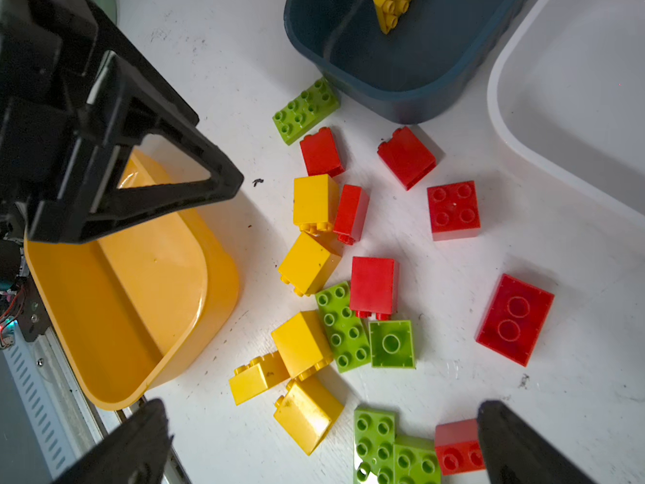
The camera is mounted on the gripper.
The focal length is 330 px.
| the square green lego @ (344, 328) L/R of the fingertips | right |
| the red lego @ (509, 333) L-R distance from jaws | 0.13 m right |
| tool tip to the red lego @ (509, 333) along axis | 0.11 m |
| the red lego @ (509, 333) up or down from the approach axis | down |
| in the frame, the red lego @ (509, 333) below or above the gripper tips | above |
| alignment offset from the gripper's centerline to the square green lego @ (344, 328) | 0.02 m right; 0.10 m down |
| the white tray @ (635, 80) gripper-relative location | 0.23 m right; 0.07 m up; 0.19 m forward |
